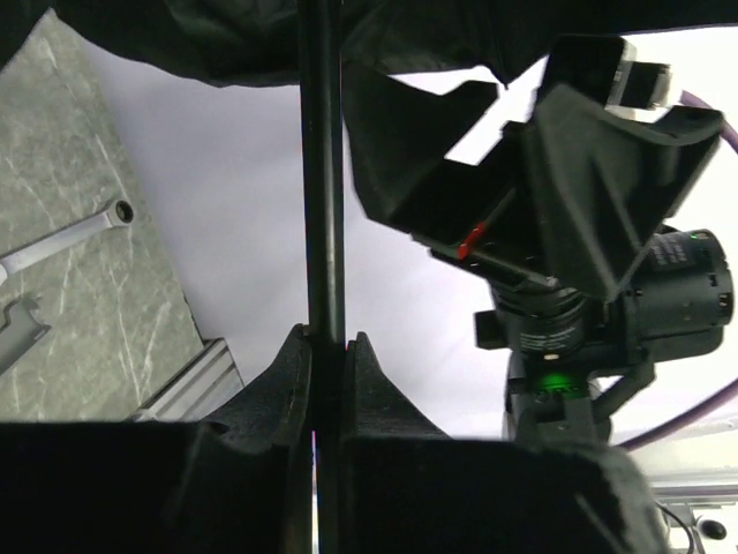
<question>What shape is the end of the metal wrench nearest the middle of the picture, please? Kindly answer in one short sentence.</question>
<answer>It is ring-shaped.</answer>
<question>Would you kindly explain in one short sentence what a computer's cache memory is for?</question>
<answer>It keeps frequently used data close at hand so the processor can reach it quickly.</answer>
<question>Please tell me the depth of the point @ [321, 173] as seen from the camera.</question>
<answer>11.2 centimetres</answer>
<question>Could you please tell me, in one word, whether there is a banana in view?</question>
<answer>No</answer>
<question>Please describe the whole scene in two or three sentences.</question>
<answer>A black gripper holds a dark, slender rod upright in front of the camera, with black fabric along the top of the view. Behind it, on the right, is another black robotic gripper with a glowing green light, set against a pale surface. On the left, metal tools lie on a grey-green surface with pale, marble-like veins.</answer>
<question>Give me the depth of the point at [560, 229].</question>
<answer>16.5 centimetres</answer>
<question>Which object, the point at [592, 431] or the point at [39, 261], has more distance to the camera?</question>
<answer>The point at [39, 261]</answer>
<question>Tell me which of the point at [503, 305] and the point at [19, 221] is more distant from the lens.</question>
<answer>The point at [19, 221]</answer>
